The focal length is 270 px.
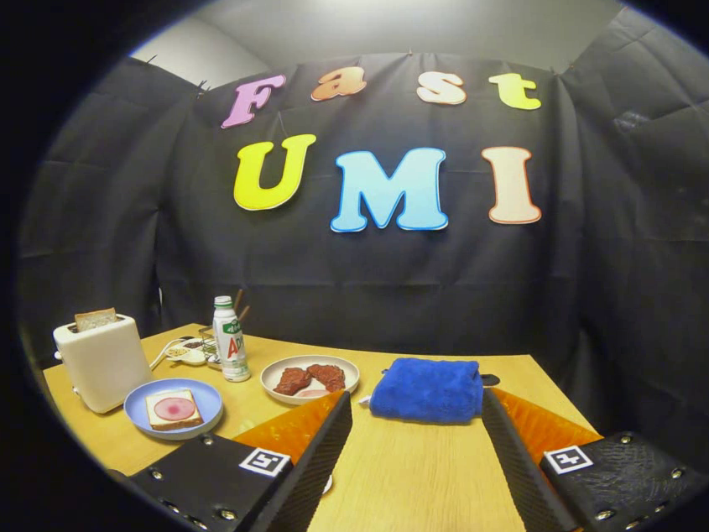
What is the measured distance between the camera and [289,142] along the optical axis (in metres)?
0.74

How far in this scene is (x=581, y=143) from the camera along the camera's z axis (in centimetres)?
38.9

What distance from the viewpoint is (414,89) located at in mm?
547

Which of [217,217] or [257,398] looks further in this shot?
[217,217]

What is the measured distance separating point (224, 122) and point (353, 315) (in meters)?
0.95

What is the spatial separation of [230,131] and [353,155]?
541mm

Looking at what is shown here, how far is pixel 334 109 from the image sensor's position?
64.7 centimetres

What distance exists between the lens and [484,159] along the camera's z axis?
1.769 feet

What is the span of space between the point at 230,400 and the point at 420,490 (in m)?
0.32

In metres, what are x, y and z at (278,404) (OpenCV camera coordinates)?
(-0.133, 0.237, 0.368)

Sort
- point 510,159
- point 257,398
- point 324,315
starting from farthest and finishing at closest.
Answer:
point 324,315 > point 510,159 > point 257,398

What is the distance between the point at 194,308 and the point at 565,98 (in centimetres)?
132.8

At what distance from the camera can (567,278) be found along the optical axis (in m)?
0.51

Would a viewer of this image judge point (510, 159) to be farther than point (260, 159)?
No

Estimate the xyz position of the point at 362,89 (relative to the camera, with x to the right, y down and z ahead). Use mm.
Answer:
(-19, -540, 591)

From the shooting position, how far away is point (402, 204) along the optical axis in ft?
2.11

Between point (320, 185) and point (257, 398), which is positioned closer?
point (257, 398)

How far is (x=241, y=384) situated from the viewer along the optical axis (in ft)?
1.42

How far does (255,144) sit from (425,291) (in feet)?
2.50

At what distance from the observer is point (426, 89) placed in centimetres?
53.4

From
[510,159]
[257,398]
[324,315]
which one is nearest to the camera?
[257,398]

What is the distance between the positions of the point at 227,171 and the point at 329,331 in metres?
0.70

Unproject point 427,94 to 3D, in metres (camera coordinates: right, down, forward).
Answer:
(0.143, -0.494, 0.538)
